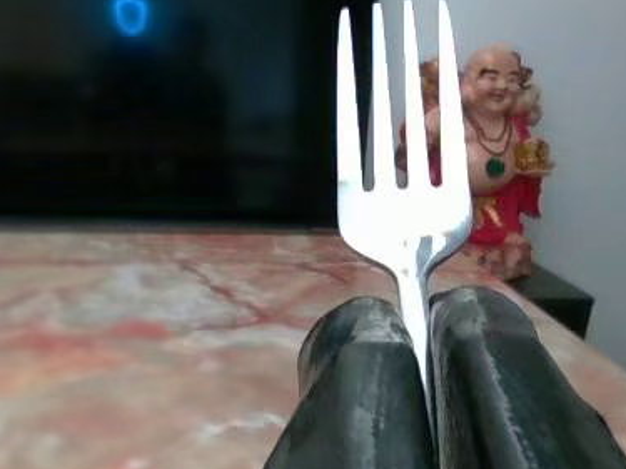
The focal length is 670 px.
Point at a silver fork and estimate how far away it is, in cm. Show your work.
Pixel: (408, 229)
Opposite edges: (338, 205), (469, 205)
Size in pixels = 469 − 338 = 131 px
True size ≈ 2.3 cm
Distance = focal length × true size / size in pixels = 670 × 2.3 / 131 = 11.8 cm
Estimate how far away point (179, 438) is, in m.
0.438
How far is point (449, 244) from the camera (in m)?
0.112
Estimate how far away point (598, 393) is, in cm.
54.2
